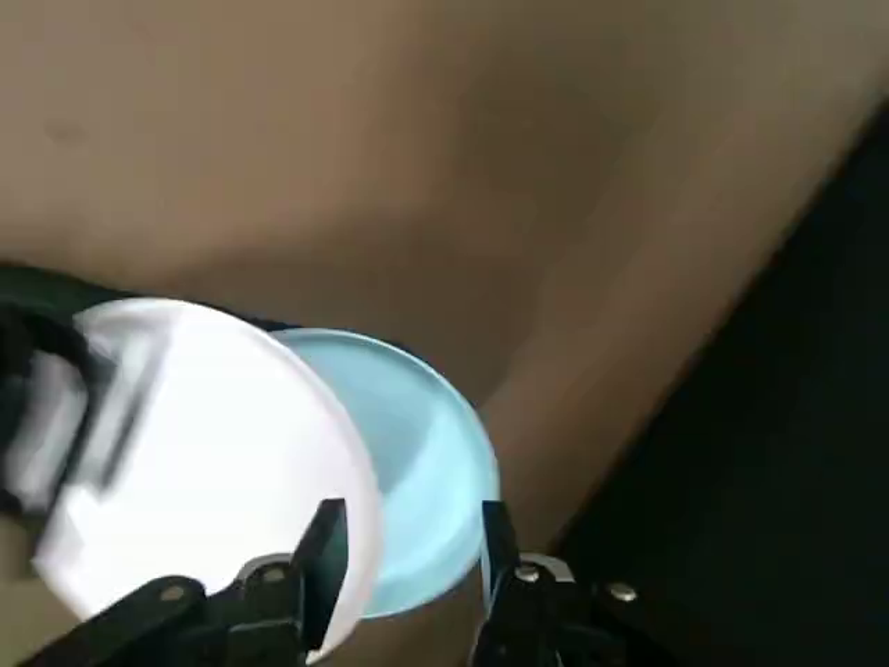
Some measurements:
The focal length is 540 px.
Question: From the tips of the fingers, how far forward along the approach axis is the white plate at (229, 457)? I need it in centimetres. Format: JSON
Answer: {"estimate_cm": 6.6}

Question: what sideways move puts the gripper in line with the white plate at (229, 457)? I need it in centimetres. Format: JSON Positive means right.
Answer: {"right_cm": -8.1}

